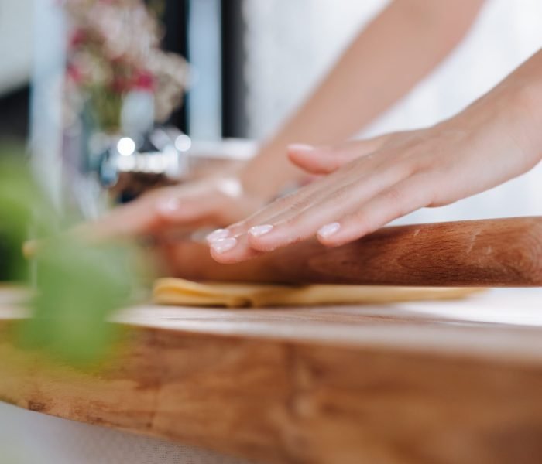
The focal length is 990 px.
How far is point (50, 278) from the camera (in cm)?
37.6
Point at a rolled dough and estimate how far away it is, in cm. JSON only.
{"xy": [293, 295], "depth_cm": 57.6}
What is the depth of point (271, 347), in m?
0.358
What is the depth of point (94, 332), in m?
0.372
